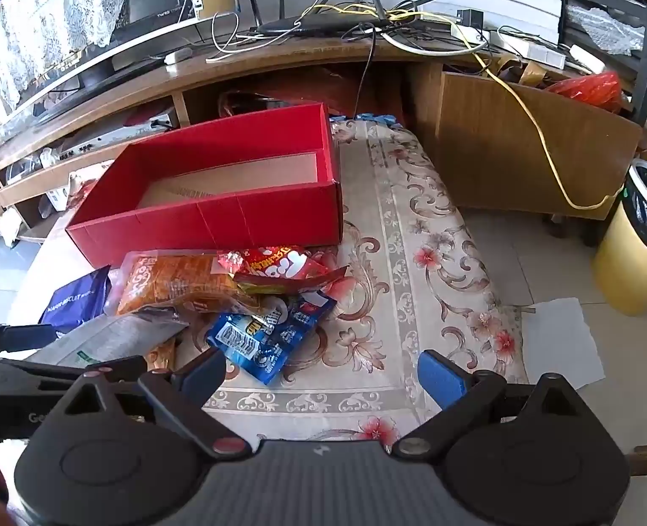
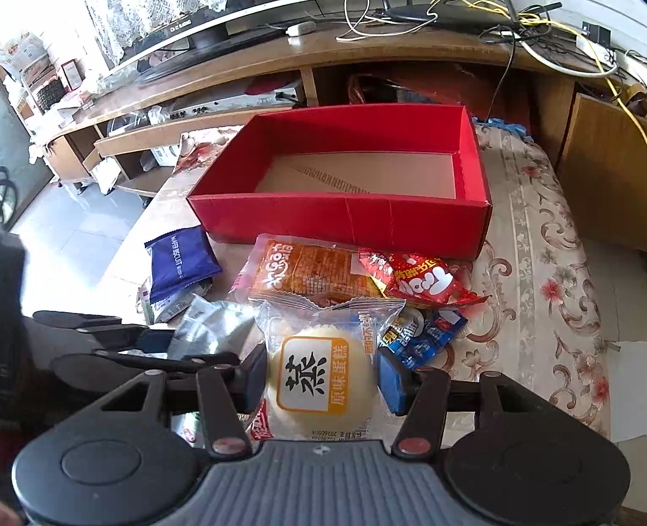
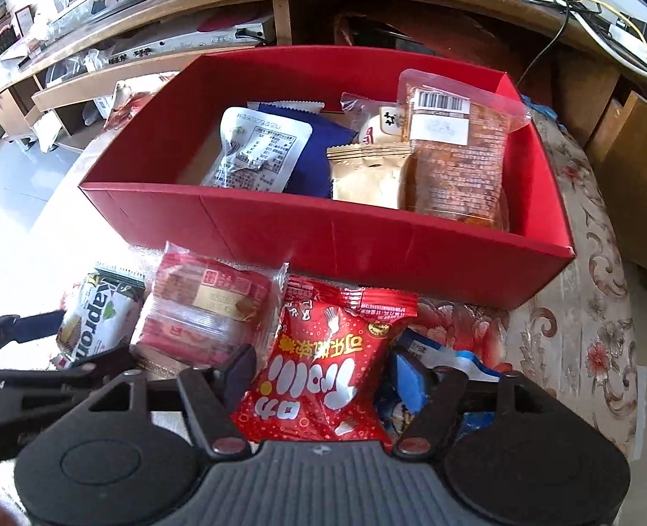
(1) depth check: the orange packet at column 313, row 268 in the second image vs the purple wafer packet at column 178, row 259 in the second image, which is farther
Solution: The purple wafer packet.
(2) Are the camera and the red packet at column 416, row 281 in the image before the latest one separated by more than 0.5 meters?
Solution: No.
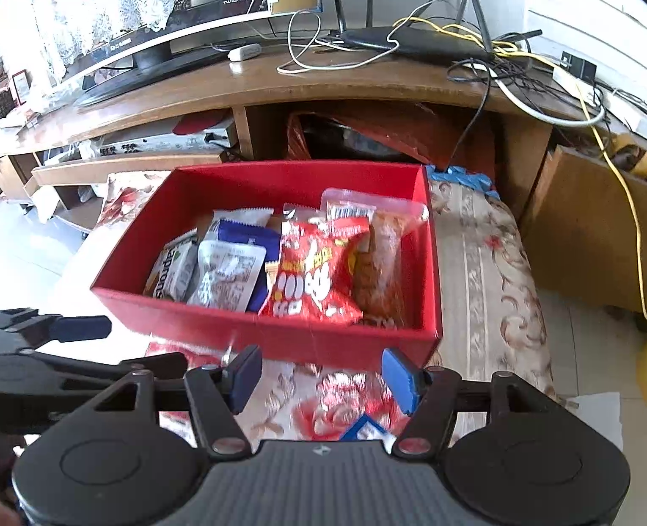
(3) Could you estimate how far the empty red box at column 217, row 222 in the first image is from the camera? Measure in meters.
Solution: 0.261 meters.
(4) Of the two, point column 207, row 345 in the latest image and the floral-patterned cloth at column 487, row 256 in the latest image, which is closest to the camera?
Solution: Point column 207, row 345 in the latest image.
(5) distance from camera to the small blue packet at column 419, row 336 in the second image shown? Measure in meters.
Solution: 0.222 meters.
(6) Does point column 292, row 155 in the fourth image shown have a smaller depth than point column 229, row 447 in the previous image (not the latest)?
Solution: No.
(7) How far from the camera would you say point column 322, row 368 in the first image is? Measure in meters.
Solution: 0.218 meters.
